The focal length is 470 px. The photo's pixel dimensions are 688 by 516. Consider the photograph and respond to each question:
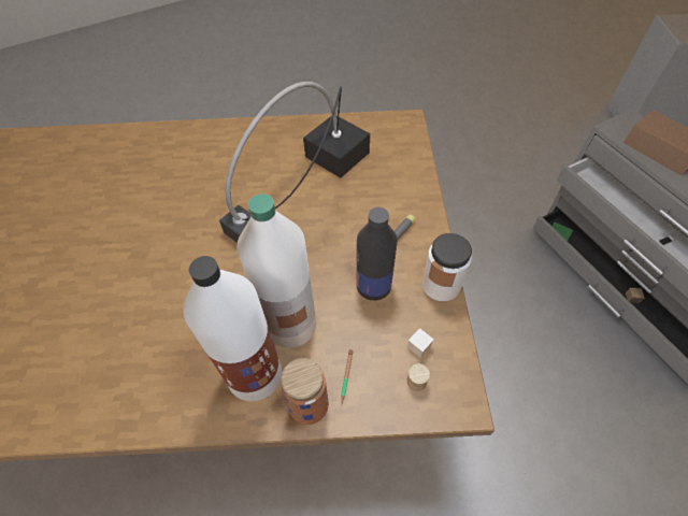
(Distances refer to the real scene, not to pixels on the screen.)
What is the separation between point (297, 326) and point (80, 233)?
1.683 feet

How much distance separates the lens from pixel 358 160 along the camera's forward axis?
1.01m

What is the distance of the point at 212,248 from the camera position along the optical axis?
893mm

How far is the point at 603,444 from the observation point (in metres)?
1.39

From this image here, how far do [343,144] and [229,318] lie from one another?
54.8 cm

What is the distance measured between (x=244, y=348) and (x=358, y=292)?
29.9cm

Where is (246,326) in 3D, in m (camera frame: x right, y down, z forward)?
(-0.114, 0.080, 0.546)

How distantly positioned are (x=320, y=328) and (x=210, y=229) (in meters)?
0.31

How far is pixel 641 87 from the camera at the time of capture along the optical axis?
2.01m

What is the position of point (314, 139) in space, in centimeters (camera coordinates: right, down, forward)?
(-6.2, -24.8, 97.6)

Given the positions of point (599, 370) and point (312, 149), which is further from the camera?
point (599, 370)

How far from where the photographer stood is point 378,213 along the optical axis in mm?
679

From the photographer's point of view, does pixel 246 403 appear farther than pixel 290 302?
Yes

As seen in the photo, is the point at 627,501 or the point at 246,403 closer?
the point at 246,403

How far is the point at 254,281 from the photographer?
61.4cm

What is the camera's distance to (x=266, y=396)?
2.377 feet

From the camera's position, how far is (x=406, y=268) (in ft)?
2.82
